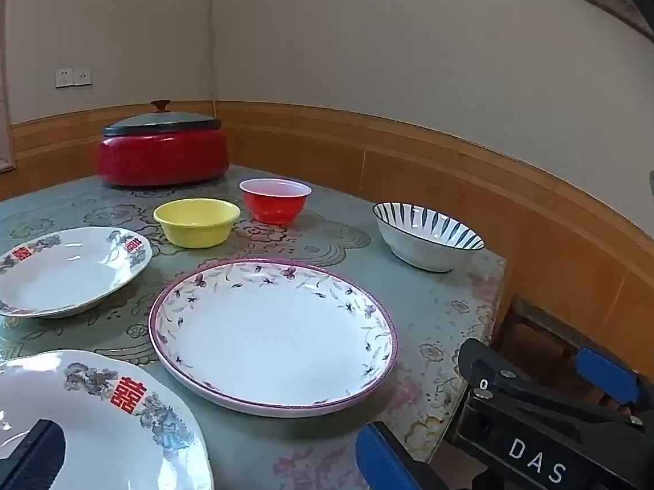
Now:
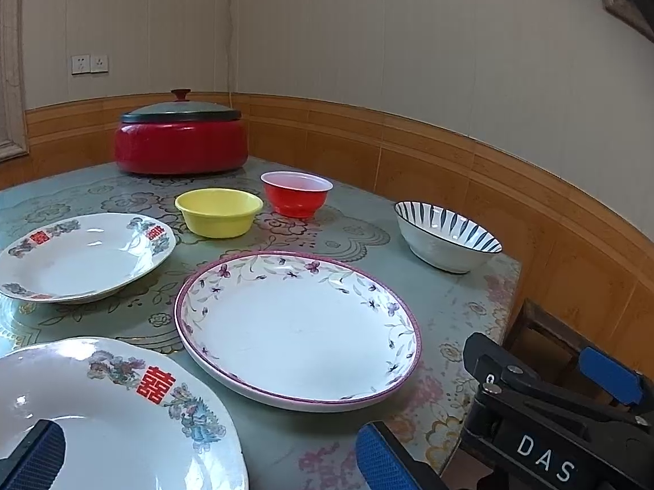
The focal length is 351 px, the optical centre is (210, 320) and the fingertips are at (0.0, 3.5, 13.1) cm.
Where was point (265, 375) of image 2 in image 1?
[239, 382]
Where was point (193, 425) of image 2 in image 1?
[163, 433]
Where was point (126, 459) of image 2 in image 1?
[102, 467]
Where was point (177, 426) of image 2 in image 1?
[149, 434]
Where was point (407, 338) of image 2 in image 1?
[384, 340]
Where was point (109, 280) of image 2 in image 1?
[87, 293]
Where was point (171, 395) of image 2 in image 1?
[142, 404]
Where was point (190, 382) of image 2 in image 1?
[161, 391]
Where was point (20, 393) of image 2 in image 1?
out of view
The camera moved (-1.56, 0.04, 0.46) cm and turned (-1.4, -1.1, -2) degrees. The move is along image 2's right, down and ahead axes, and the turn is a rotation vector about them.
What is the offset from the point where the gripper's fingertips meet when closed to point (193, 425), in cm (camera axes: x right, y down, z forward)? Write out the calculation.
Same point in image 1: (163, 433)
Lens distortion: small
Corrected for the turn = (163, 433) rotated by (1.4, 1.1, 2) degrees = (166, 422)
Disparity in x = 166 - 193 = -27 px
Pixels from centre = 166 - 210 = -44 px
Depth = (focal length · move right - pixels from centre · move ahead) / disparity = (351 · (-1.56) - (-44) · 0.46) / (-27) = (-547.56 - (-20.24)) / (-27) = -527.32 / (-27) = 19.5 cm
Right of the camera = (x - centre x) · depth / focal length = (193 - 210) · 19.5 / 351 = -0.9 cm
Down from the camera = (y - centre y) · depth / focal length = (425 - 320) · 19.5 / 351 = 5.8 cm
From the fingertips = (right, down, depth) - fingertips = (-0.9, 5.8, 19.5) - (0.0, 3.5, 13.1) = (-0.9, 2.3, 6.4) cm
Would the fingertips close on that exact spot? no
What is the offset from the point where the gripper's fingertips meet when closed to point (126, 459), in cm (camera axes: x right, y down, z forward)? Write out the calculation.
Same point in image 1: (102, 467)
Lens distortion: too large to triangulate
Depth by eye ≈ 19.3 cm
Right of the camera ≈ -5.0 cm
Down from the camera ≈ 8.3 cm
From the fingertips = (right, down, depth) - fingertips = (-5.0, 8.3, 19.3) - (0.0, 3.5, 13.1) = (-5.0, 4.8, 6.2) cm
Would the fingertips close on that exact spot? no
